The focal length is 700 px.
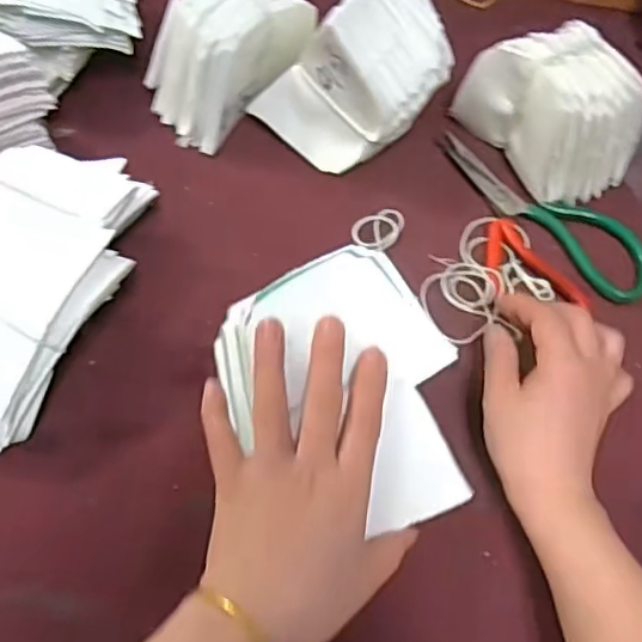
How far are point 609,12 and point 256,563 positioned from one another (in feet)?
1.91

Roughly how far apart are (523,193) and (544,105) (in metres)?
0.07

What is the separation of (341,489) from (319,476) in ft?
0.04

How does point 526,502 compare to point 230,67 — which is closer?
point 526,502

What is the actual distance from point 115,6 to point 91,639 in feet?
1.46

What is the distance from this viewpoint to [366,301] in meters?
0.40

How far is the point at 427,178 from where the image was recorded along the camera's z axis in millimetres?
544

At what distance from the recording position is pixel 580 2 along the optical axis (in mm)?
642

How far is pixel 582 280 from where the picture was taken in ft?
1.62

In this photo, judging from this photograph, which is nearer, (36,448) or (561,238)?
(36,448)

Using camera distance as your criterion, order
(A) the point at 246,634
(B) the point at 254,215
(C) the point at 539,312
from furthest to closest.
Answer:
1. (B) the point at 254,215
2. (C) the point at 539,312
3. (A) the point at 246,634

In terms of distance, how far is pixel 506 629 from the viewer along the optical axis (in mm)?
393

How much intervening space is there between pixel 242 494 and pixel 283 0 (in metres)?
0.36

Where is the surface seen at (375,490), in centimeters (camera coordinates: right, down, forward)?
(2.9, 8.8, 36.9)

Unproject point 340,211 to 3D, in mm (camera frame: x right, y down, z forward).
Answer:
(15, -84, 533)

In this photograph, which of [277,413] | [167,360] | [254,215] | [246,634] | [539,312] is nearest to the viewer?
[246,634]

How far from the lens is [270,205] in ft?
1.76

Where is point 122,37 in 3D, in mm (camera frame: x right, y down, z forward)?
(-160, -228, 559)

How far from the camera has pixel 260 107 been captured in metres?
0.56

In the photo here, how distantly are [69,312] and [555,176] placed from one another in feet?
1.15

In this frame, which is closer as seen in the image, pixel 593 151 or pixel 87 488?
pixel 87 488

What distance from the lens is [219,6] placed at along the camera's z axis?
1.682ft

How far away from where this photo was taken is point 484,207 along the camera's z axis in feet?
1.73
